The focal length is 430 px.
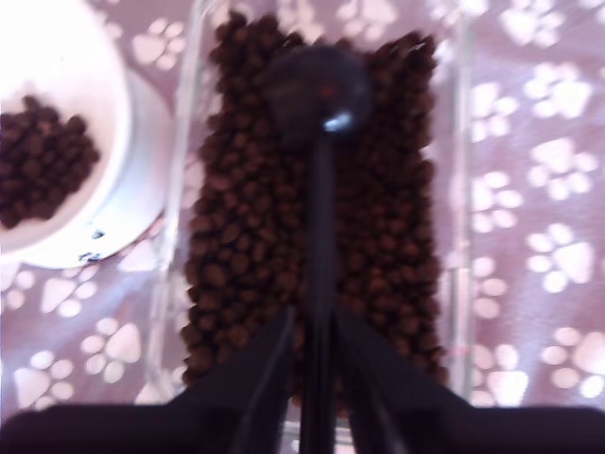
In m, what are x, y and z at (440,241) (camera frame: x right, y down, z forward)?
(0.067, 0.006, 0.218)

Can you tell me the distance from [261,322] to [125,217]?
95mm

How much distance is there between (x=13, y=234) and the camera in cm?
19.0

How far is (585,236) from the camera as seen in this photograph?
21.3 cm

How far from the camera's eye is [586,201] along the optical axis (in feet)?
0.711

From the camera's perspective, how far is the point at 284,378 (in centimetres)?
10.8

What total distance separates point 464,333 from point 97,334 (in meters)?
0.186

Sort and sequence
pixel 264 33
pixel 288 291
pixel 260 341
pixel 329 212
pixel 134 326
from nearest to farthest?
pixel 260 341 → pixel 329 212 → pixel 288 291 → pixel 264 33 → pixel 134 326

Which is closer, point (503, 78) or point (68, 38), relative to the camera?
point (68, 38)

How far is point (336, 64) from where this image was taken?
171mm

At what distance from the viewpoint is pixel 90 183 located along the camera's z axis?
0.180 metres

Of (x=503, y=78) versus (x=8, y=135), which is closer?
(x=8, y=135)

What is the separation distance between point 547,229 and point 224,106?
170 mm

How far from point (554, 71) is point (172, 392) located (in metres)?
0.259

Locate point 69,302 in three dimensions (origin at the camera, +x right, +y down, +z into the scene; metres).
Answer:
(-0.125, 0.038, 0.225)

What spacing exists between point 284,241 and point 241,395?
4.04 inches

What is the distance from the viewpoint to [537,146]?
0.224 m

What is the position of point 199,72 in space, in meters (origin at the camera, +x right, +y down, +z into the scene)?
(-0.063, -0.091, 0.249)

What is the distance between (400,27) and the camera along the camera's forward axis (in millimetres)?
243

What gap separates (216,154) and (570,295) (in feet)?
0.591

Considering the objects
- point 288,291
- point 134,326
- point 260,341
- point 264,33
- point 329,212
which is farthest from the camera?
point 134,326

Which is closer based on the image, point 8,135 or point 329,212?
point 329,212

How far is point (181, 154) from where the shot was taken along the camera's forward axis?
23.7 centimetres
